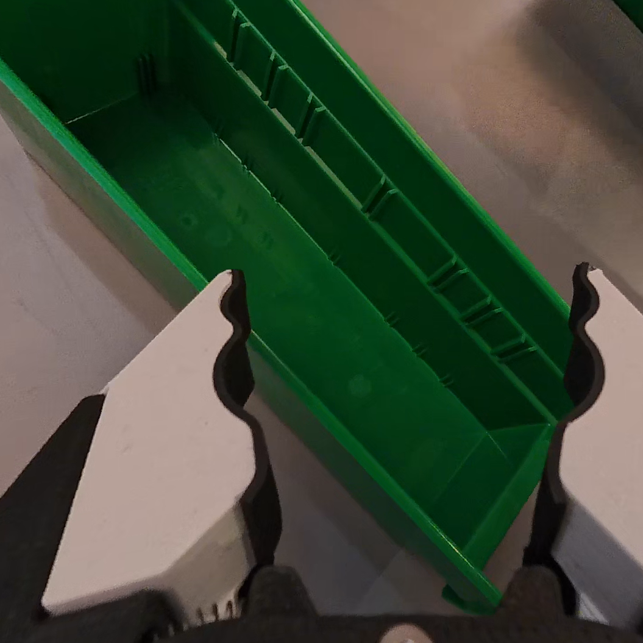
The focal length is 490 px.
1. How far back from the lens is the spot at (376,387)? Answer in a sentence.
The depth of the spot at (376,387) is 0.254 metres.
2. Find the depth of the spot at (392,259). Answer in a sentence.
Looking through the camera, the spot at (392,259) is about 0.233 metres away.
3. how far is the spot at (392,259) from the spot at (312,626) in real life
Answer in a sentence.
Taking depth into account, the spot at (312,626) and the spot at (392,259) are 0.194 metres apart.
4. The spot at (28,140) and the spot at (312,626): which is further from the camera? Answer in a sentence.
Of the pair the spot at (28,140) and the spot at (312,626), the one farther out is the spot at (28,140).
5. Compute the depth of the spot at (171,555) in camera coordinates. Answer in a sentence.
Seen from the camera, the spot at (171,555) lies at a depth of 0.067 metres.
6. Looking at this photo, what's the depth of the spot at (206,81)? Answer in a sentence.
In this image, the depth of the spot at (206,81) is roughly 0.253 metres.
